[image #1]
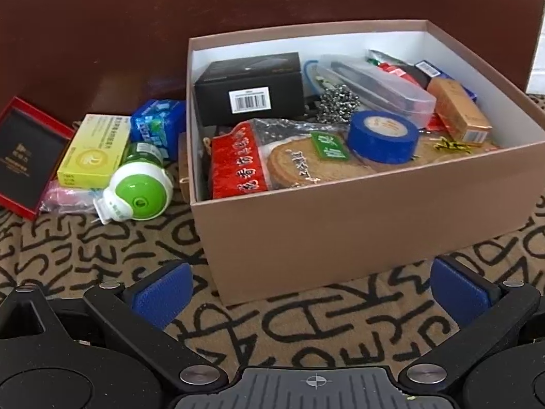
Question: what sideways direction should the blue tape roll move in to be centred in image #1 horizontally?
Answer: Left.

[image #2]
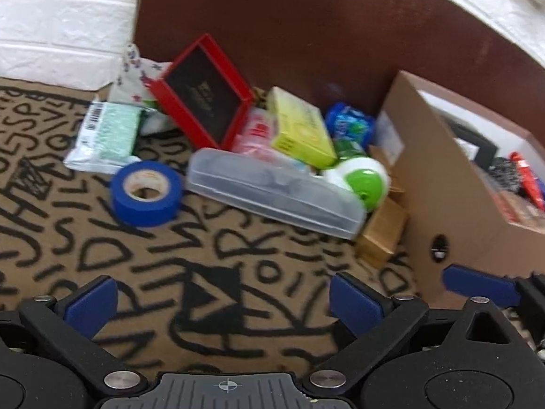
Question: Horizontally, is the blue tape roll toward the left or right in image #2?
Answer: Left.

